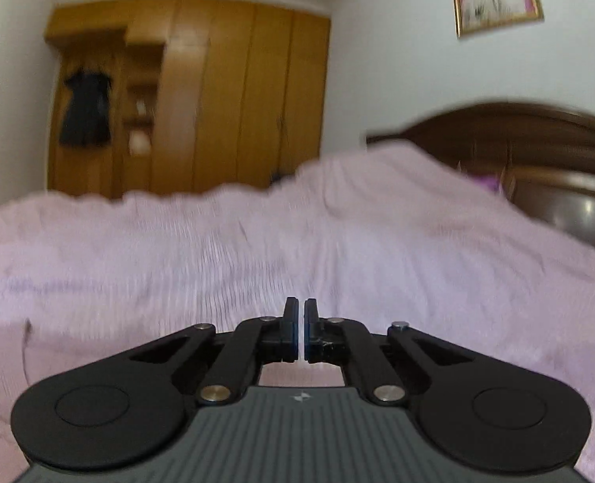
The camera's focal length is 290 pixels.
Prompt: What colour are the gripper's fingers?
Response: Black

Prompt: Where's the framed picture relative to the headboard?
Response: The framed picture is on the wall above the headboard.

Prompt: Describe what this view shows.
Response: A gripper in front of a bed with a rumpled pale pink cover, with a wooden wardrobe and a headboard behind.

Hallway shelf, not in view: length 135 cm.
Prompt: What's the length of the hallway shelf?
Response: The hallway shelf is 135 cm long.

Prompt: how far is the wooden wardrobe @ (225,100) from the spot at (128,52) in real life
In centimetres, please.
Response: 162 cm.

